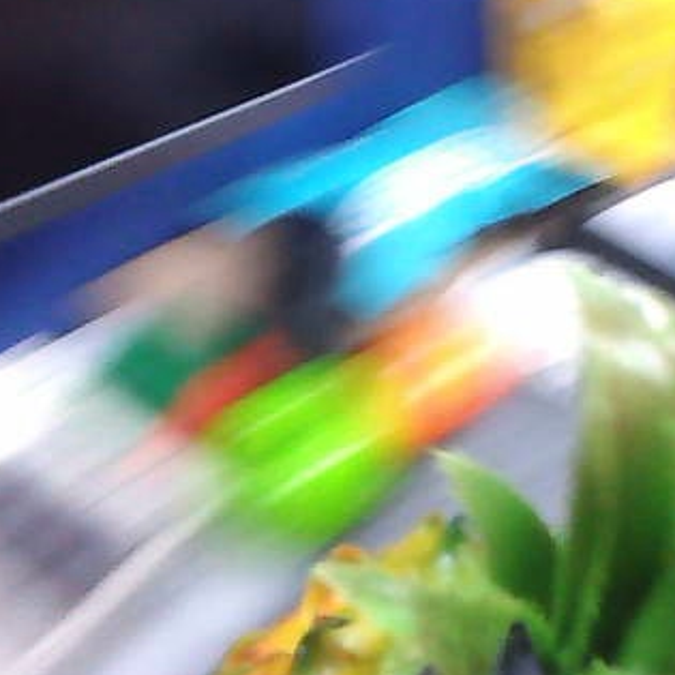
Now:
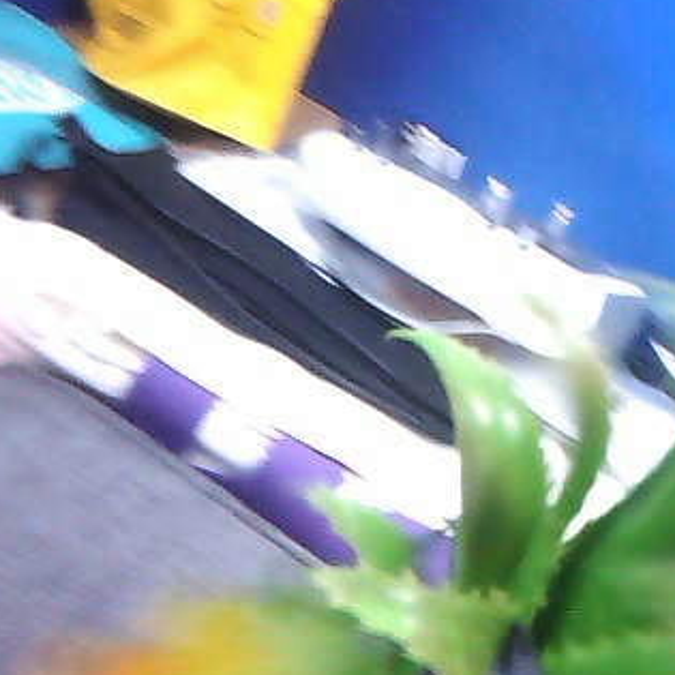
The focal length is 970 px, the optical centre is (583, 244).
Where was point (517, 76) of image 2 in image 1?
out of view
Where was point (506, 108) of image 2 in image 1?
out of view
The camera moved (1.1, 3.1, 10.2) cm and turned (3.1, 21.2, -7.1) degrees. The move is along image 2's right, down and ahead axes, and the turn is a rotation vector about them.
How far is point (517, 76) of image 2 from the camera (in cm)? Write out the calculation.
Match in image 1: out of view, so can't triangulate
Depth ≈ 65.8 cm
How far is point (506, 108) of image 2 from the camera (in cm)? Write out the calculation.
Match in image 1: out of view, so can't triangulate
Depth ≈ 66.9 cm
